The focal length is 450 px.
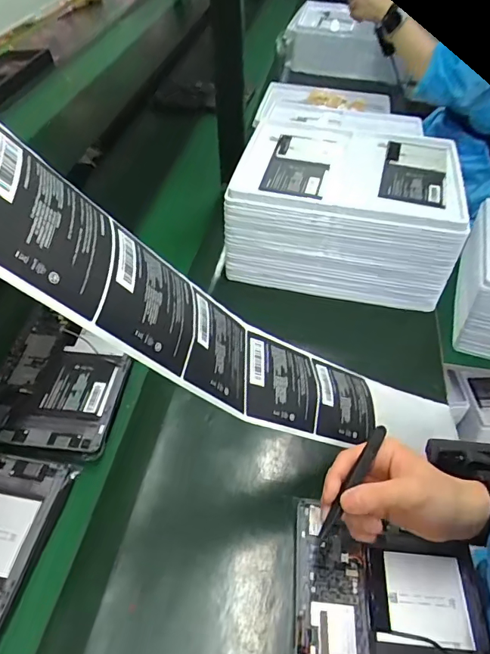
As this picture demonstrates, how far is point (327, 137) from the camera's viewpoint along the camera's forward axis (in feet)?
2.43

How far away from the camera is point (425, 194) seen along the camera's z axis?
0.63m

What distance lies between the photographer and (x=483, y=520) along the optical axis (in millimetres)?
379

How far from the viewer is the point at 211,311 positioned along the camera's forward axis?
1.165ft

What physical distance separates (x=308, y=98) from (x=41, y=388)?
3.431 feet

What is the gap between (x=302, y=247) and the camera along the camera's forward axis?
0.65 metres

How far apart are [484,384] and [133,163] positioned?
105.7 centimetres

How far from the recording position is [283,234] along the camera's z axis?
0.64 m

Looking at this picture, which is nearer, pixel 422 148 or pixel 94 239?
pixel 94 239

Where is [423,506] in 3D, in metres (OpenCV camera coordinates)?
(0.142, 0.143, 0.359)

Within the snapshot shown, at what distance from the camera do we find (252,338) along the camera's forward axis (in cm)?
40.5

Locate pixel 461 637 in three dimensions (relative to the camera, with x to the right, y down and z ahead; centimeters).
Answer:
(18.8, 26.9, 39.1)

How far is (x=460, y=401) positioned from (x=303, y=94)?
89.8 centimetres

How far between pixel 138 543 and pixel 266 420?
0.23 metres

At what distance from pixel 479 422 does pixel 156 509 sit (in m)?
0.86

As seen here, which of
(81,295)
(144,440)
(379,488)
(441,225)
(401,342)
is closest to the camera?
(81,295)

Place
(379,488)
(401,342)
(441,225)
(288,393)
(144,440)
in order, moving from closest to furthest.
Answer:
1. (379,488)
2. (288,393)
3. (144,440)
4. (441,225)
5. (401,342)

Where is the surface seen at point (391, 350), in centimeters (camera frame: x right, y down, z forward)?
(21.9, 3.6, 67.3)

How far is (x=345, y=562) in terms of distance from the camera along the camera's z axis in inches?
16.97

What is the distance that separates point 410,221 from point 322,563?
0.42 m

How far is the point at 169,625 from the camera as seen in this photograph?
17.15 inches

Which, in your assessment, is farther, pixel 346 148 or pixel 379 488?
pixel 346 148

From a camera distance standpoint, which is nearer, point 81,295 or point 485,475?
point 81,295
